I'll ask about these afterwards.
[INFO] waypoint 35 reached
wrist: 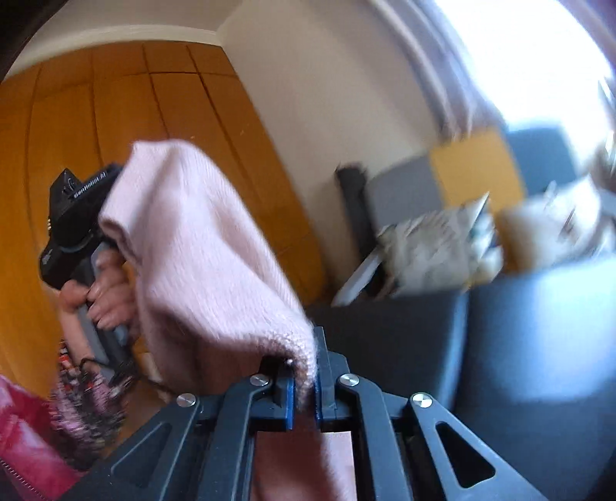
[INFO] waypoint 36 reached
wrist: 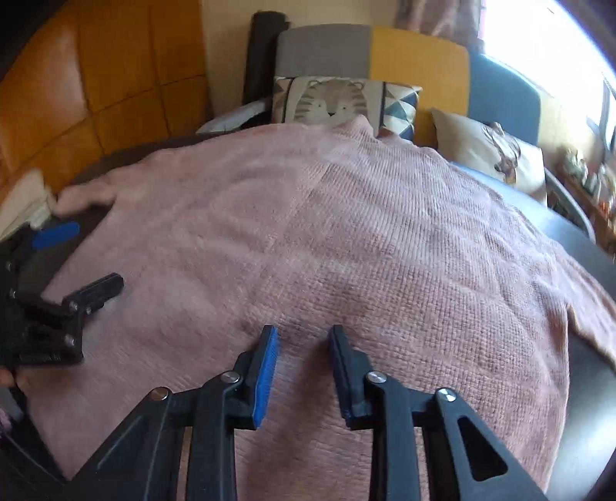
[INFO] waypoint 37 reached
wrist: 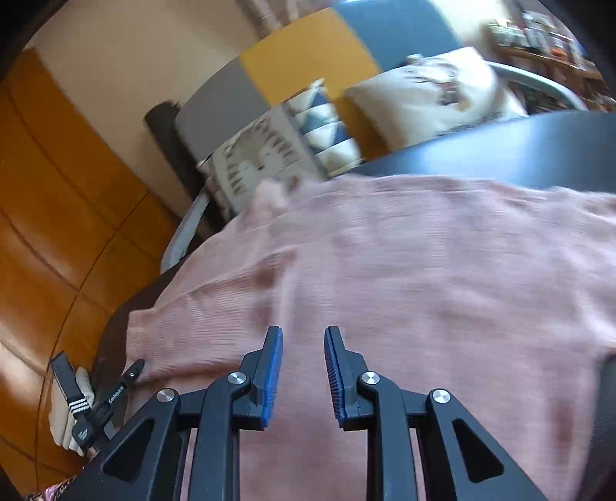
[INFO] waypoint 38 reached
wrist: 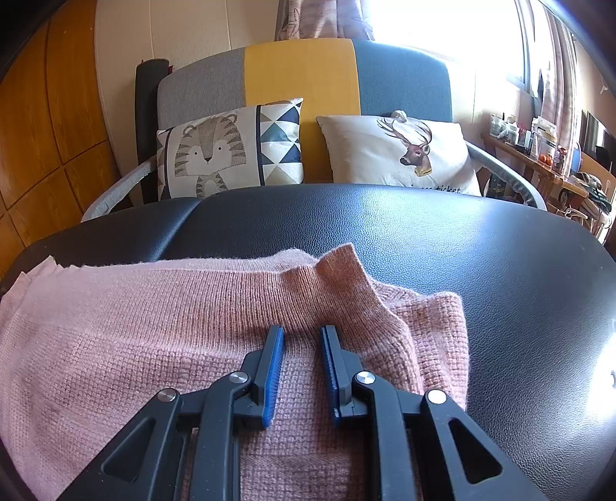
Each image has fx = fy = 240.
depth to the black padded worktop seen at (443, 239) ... 21.2 cm
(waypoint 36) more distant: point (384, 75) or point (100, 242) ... point (384, 75)
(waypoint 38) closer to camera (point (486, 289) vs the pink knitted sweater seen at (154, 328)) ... the pink knitted sweater seen at (154, 328)
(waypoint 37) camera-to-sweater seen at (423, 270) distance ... 14.4 cm
